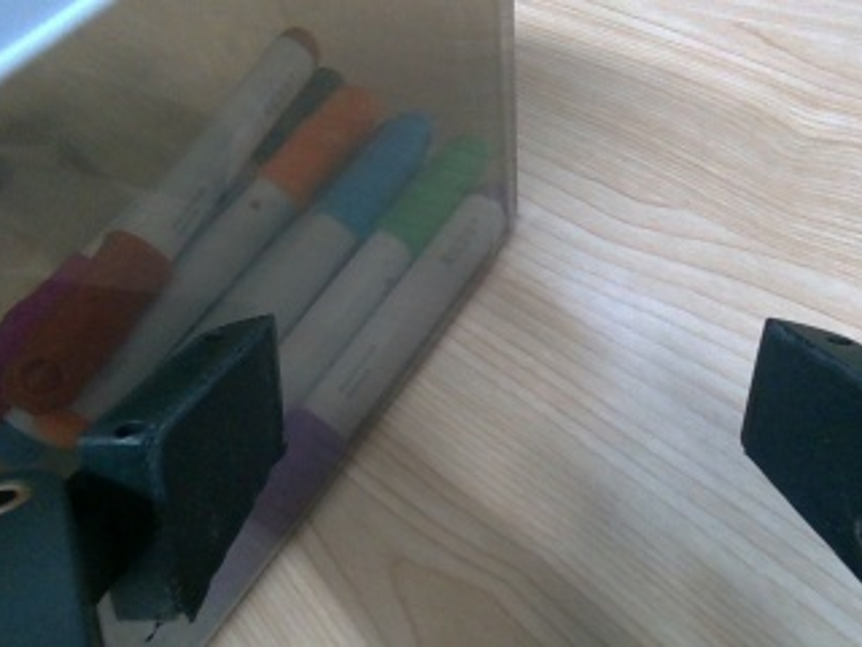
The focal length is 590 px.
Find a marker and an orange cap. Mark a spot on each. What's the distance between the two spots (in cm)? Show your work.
Marker: pixel (424, 206), depth ≈ 14.5 cm
Orange cap: pixel (335, 130), depth ≈ 11.3 cm
Difference in the image plane ≈ 1.8 cm
Depth difference = 14.5 - 11.3 = 3.2 cm
Distance = √(difference in the image plane² + depth difference²) = √(1.8² + 3.2²) = 3.7 cm
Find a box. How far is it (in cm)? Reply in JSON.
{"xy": [179, 168], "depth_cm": 9.3}
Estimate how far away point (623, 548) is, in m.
0.129
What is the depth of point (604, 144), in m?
0.203
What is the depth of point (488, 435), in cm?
15.2
